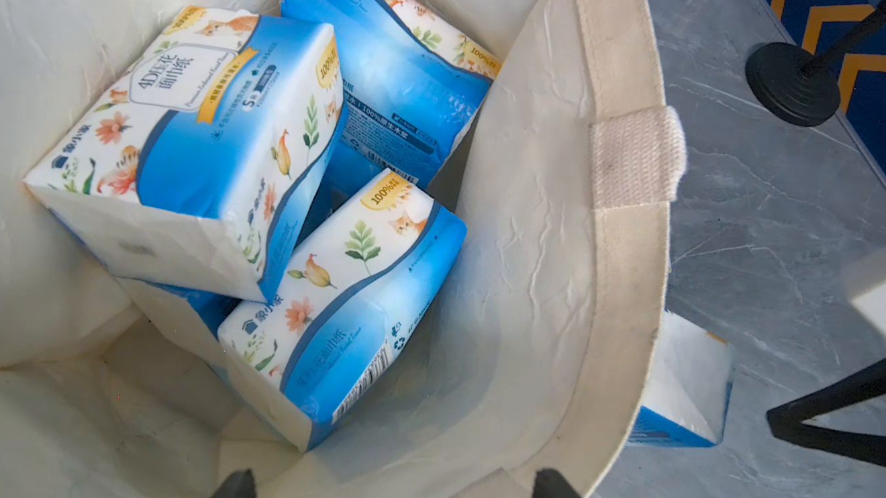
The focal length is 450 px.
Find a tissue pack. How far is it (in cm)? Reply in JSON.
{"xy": [180, 178], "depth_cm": 17.7}
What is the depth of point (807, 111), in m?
0.55
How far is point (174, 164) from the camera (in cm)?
18.0
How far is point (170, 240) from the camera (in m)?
0.19
